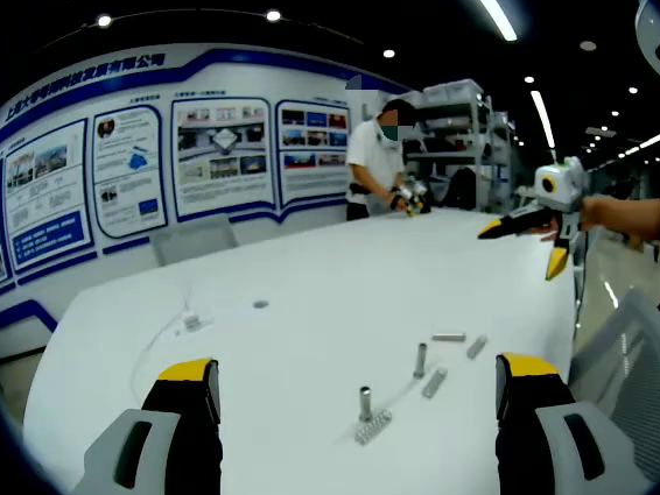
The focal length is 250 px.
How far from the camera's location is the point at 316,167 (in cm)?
252.2

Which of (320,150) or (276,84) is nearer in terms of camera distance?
(276,84)

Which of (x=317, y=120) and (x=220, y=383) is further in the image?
(x=317, y=120)

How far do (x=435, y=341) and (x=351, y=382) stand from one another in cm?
16.3

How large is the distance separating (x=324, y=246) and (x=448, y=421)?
0.808 meters

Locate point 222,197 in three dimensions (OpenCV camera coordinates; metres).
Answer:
(-0.961, -0.437, 2.011)

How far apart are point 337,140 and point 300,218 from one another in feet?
3.242

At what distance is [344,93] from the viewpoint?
2.512 m

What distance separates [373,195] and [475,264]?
1.060 m

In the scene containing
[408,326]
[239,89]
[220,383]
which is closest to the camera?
[220,383]

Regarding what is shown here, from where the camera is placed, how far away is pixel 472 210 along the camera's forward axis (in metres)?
1.988

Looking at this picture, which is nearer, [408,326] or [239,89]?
[408,326]

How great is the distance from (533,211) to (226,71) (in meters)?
2.479

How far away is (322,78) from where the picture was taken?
7.557ft

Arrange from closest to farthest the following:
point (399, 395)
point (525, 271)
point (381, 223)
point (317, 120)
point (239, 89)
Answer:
point (399, 395), point (525, 271), point (381, 223), point (239, 89), point (317, 120)

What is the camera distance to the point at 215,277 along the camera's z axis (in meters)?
0.727

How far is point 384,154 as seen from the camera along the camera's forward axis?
1.501 m

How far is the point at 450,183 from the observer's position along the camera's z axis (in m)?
2.103

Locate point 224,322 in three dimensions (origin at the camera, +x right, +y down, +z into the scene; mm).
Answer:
(-229, 159, 479)

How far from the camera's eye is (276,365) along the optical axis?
1.162 feet

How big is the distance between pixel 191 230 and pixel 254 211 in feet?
4.133

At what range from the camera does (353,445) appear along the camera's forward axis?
0.209 m

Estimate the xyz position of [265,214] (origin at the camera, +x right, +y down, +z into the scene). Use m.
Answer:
(-0.624, -0.310, 2.302)
